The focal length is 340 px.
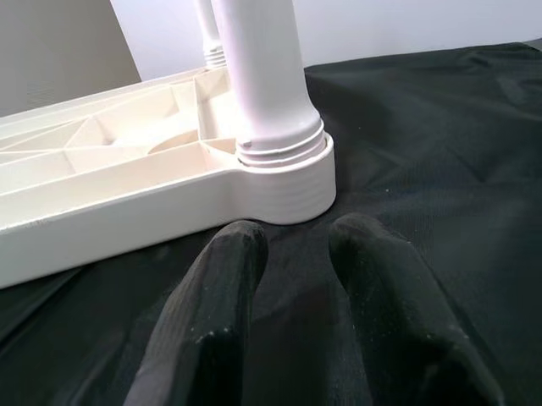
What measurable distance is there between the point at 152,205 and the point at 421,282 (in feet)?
0.416

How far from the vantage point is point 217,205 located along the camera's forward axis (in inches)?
6.58

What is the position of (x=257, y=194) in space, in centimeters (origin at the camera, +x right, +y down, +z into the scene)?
(-0.5, -0.1, 16.0)

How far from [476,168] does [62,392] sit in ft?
0.661

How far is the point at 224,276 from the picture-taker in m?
0.068

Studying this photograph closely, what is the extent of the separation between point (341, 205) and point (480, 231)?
6.1cm

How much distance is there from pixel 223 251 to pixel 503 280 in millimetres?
98

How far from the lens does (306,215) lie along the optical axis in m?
0.164

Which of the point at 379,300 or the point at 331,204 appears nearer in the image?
the point at 379,300

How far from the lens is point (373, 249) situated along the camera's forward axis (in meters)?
0.074

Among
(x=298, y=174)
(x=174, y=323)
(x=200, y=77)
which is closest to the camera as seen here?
(x=174, y=323)

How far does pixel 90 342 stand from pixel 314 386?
3.50 inches

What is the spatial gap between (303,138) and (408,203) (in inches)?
2.34

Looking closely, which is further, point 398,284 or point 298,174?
point 298,174

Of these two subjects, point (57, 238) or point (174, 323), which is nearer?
point (174, 323)

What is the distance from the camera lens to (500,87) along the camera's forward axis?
27.5 centimetres

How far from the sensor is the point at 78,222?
0.158 m

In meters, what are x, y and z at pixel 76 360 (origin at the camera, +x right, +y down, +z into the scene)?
(-0.070, 0.060, 0.125)

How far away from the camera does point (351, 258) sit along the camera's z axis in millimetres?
82

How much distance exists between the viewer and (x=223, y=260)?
2.86 inches

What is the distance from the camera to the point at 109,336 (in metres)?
0.132

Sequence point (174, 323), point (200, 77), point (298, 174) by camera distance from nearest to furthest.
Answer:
point (174, 323), point (298, 174), point (200, 77)

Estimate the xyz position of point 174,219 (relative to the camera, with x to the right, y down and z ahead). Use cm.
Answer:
(-4.6, 1.2, 16.6)
